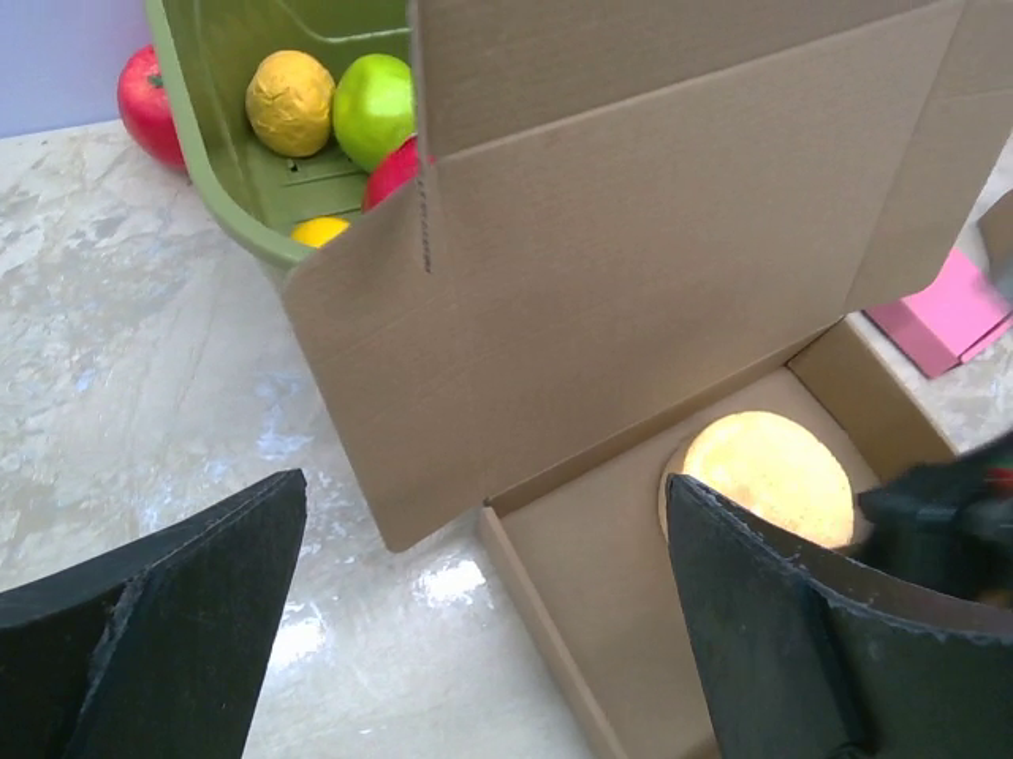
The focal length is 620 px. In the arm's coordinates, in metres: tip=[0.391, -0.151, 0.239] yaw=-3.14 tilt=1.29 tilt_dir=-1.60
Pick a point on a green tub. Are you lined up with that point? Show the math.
Green tub: at (212, 43)
Going straight down, the gripper lands at: (454, 598)
Error right in the picture ≈ -0.157 m
Error up in the picture ≈ 0.293 m
Picture right, in the arm's axes = (cos(yaw), sin(yaw)) = (cos(-3.14), sin(-3.14)) = (-1.000, -0.002)
Picture up, in the arm's axes = (-sin(yaw), cos(yaw)) = (0.002, -1.000)
Move = error right · picture right + error up · picture up = -0.157 · (-1.000, -0.002) + 0.293 · (0.002, -1.000) = (0.158, -0.293) m
Goal = tip + move = (0.391, -0.151) + (0.158, -0.293) = (0.549, -0.444) m
Distance to move = √(0.158² + (-0.293)²) = 0.333 m
Lined up (within 0.02 m)? 0.333 ≥ 0.02, so no
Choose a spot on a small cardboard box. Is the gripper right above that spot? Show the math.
Small cardboard box: at (667, 188)
Going straight down, the gripper lands at: (454, 598)
Error right in the picture ≈ 0.069 m
Error up in the picture ≈ 0.125 m
Picture right, in the arm's axes = (cos(yaw), sin(yaw)) = (cos(-3.14), sin(-3.14)) = (-1.000, -0.002)
Picture up, in the arm's axes = (-sin(yaw), cos(yaw)) = (0.002, -1.000)
Move = error right · picture right + error up · picture up = 0.069 · (-1.000, -0.002) + 0.125 · (0.002, -1.000) = (-0.069, -0.125) m
Goal = tip + move = (0.391, -0.151) + (-0.069, -0.125) = (0.322, -0.276) m
Distance to move = √((-0.069)² + (-0.125)²) = 0.143 m
Lined up (within 0.02 m)? 0.143 ≥ 0.02, so no
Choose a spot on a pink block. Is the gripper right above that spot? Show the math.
Pink block: at (947, 323)
Going straight down, the gripper lands at: (454, 598)
Error right in the picture ≈ 0.343 m
Error up in the picture ≈ 0.186 m
Picture right, in the arm's axes = (cos(yaw), sin(yaw)) = (cos(-3.14), sin(-3.14)) = (-1.000, -0.002)
Picture up, in the arm's axes = (-sin(yaw), cos(yaw)) = (0.002, -1.000)
Move = error right · picture right + error up · picture up = 0.343 · (-1.000, -0.002) + 0.186 · (0.002, -1.000) = (-0.343, -0.187) m
Goal = tip + move = (0.391, -0.151) + (-0.343, -0.187) = (0.048, -0.338) m
Distance to move = √((-0.343)² + (-0.187)²) = 0.391 m
Lined up (within 0.02 m)? 0.391 ≥ 0.02, so no
